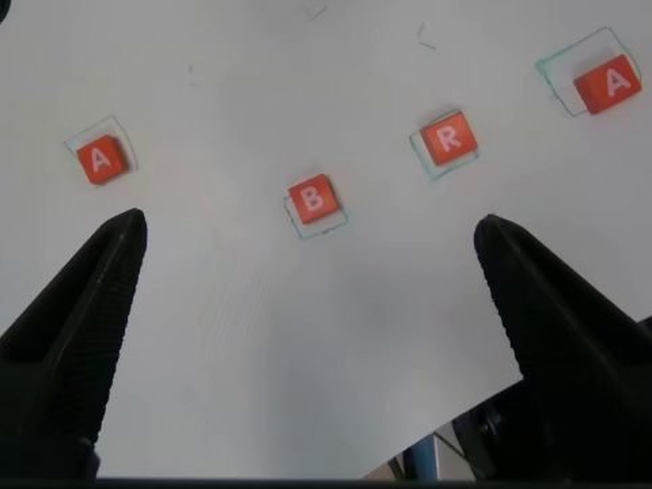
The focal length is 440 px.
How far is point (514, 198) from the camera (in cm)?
33.0
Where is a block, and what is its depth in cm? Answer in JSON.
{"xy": [609, 83], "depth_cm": 30.6}
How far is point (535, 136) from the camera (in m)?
0.327
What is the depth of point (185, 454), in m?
0.363
